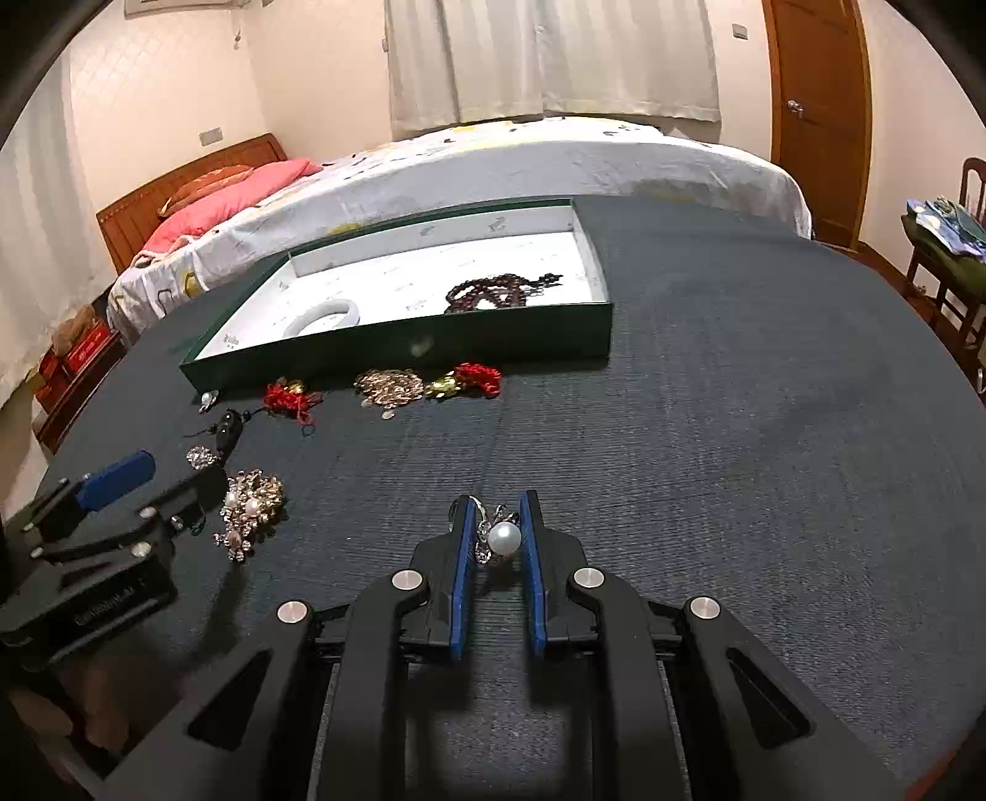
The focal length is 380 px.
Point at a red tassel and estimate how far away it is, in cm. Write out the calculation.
Location: (480, 376)
Edge pixels: (457, 366), (500, 387)
Span in pixels = sqrt((500 - 457)^2 + (387 - 366)^2) = 48 px
Actual span ≈ 2.5 cm
Depth = focal length * actual span / span in pixels = 380 * 2.5 / 48 = 19.8 cm
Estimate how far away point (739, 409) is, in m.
0.161
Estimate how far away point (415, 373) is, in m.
0.216
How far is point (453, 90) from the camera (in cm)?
137.1
